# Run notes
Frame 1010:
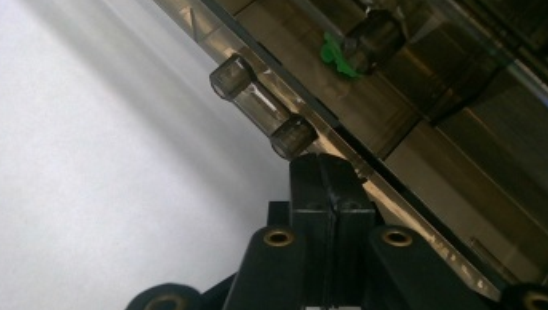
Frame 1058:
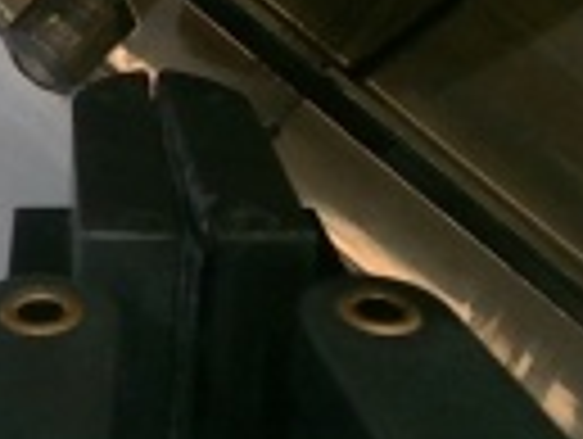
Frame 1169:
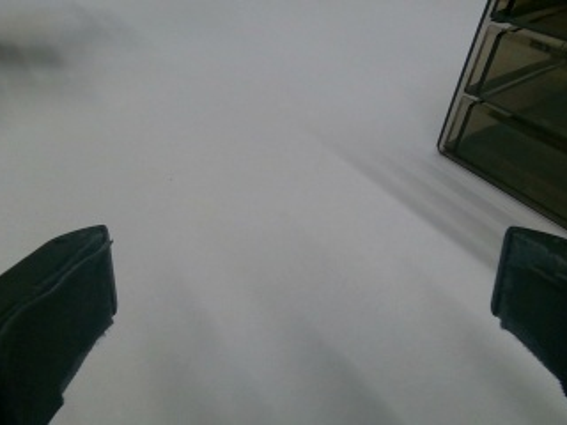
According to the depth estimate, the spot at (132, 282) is fifteen centimetres from the camera.
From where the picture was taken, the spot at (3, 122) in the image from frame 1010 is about eleven centimetres away.
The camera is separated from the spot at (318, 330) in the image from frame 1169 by fourteen centimetres.
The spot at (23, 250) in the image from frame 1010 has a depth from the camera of ten centimetres.
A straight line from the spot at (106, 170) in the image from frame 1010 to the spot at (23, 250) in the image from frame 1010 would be three centimetres long.
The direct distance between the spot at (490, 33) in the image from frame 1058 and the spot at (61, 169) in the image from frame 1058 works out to six centimetres.
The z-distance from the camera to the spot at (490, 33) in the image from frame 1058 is eight centimetres.
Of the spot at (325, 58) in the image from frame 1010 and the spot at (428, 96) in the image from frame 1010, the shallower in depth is the spot at (428, 96) in the image from frame 1010.
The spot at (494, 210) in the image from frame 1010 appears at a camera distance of eleven centimetres.
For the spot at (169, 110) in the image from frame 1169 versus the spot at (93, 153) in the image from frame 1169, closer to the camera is the spot at (93, 153) in the image from frame 1169.
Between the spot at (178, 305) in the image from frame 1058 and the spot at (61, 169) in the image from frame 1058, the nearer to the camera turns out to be the spot at (178, 305) in the image from frame 1058.
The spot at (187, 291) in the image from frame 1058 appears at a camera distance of seven centimetres.
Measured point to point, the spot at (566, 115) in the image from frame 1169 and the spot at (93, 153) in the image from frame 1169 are twenty-three centimetres apart.
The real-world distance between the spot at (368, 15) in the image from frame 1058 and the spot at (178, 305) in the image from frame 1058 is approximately three centimetres.
